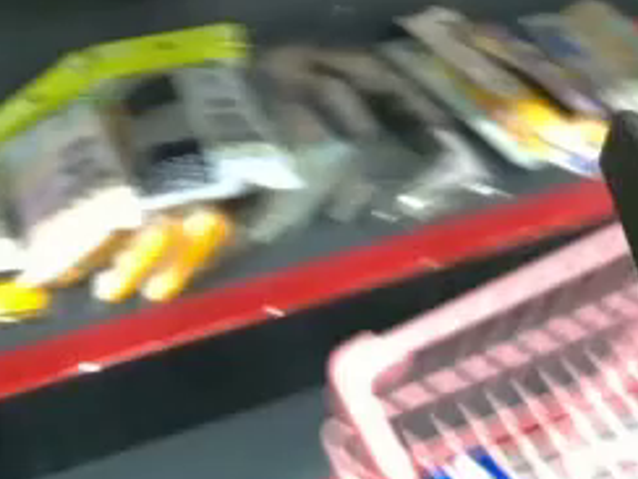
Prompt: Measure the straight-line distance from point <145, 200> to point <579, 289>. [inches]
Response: 14.6 inches.

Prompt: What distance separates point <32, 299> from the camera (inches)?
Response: 30.5 inches.

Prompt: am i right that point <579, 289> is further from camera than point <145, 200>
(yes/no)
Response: No.

